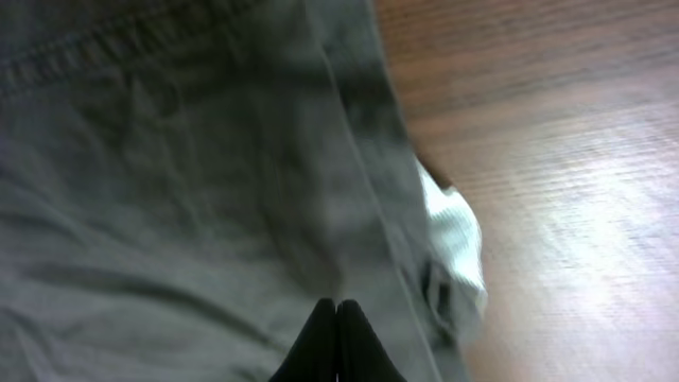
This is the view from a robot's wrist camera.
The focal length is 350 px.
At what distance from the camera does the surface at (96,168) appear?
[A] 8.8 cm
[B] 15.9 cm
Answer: B
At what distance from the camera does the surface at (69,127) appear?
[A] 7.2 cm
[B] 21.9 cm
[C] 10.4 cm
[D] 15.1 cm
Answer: D
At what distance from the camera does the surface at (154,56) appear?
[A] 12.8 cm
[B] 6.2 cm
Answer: A
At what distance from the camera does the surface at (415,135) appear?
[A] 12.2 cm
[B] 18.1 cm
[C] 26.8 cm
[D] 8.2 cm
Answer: A
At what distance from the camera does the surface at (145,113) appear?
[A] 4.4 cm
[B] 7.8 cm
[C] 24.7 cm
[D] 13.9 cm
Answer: D
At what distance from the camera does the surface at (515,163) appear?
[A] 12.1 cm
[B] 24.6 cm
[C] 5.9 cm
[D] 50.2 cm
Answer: A
